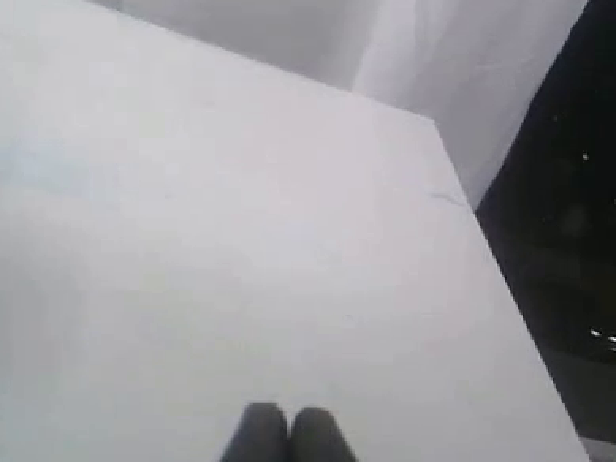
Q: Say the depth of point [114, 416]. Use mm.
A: About 341 millimeters.
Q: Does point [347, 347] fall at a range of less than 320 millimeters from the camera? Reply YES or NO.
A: NO.
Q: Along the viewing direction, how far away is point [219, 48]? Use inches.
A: About 29.6 inches.
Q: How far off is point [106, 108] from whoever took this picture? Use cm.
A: About 57.1 centimeters.
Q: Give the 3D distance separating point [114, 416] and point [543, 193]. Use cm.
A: About 199.8 centimeters.
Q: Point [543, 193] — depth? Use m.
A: About 2.189 meters.
